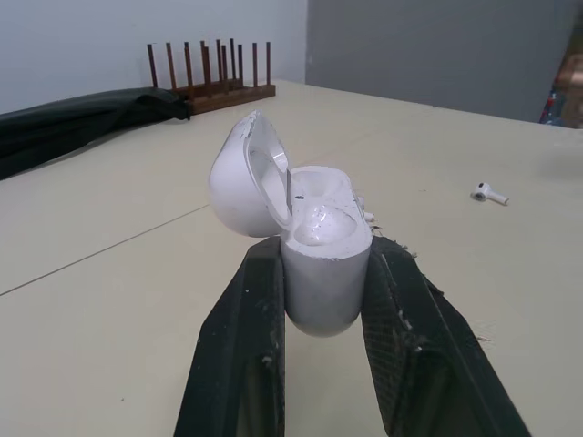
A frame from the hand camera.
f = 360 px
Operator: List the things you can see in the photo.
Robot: open white earbud case, white earbud, wooden peg rack, black fabric, dark gripper fingers, pale tabletop
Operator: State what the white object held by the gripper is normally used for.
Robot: It is normally used to store and charge wireless earbuds.
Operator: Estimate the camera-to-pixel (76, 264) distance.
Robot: About 0.237 metres.
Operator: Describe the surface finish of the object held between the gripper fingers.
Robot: It has a smooth, glossy white surface.
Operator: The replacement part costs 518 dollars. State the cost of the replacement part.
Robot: 518 dollars
